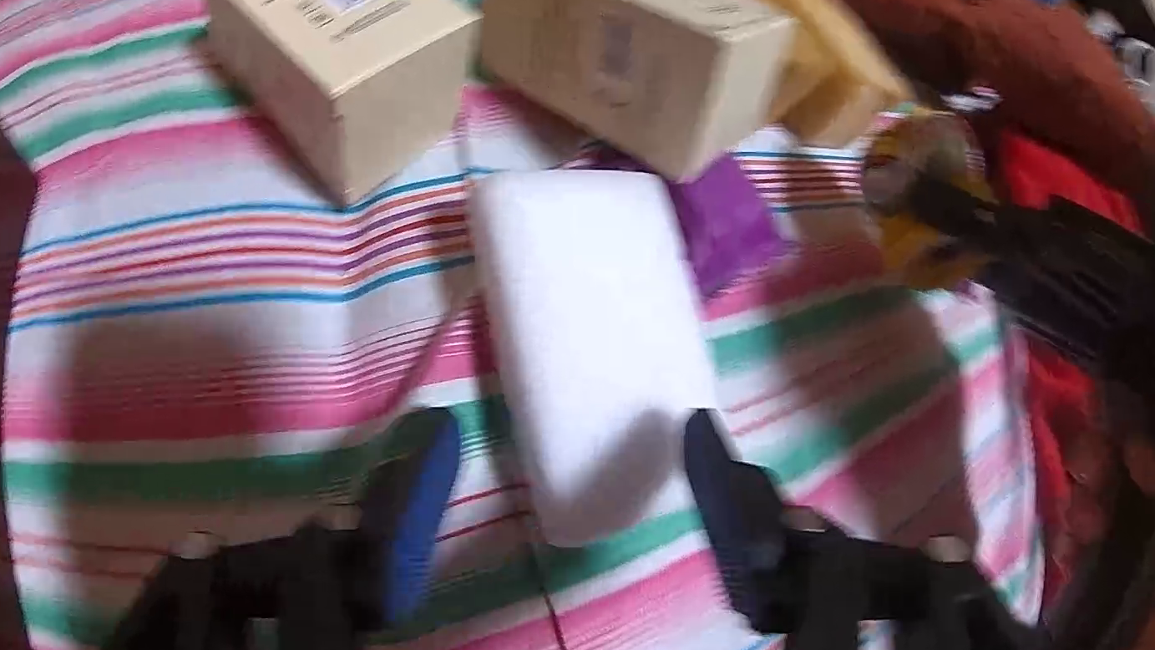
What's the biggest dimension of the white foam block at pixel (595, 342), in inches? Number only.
3.8

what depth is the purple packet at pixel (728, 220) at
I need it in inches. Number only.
6.2

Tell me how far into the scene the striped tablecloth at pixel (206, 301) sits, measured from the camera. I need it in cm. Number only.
12.5

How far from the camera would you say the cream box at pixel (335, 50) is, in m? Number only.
0.111

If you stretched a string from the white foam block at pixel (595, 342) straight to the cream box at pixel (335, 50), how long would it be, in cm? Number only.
9.9

